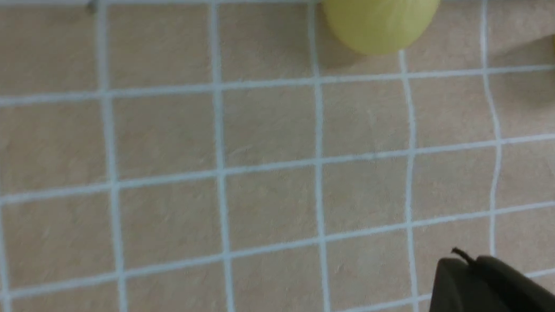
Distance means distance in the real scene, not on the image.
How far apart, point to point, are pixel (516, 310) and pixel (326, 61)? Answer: 0.167 metres.
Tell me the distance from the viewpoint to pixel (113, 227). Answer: 0.217 metres.
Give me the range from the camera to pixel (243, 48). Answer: 0.230 metres.
